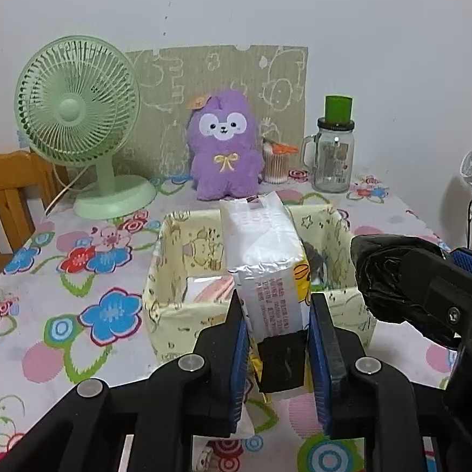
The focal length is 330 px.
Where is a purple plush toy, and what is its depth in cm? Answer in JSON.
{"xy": [222, 130], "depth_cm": 60.6}
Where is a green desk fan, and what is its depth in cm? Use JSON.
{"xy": [78, 91], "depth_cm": 40.0}
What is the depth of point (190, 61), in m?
0.62
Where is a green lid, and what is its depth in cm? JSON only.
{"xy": [339, 105], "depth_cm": 58.4}
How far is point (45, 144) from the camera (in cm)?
42.9
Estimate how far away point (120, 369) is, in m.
0.28
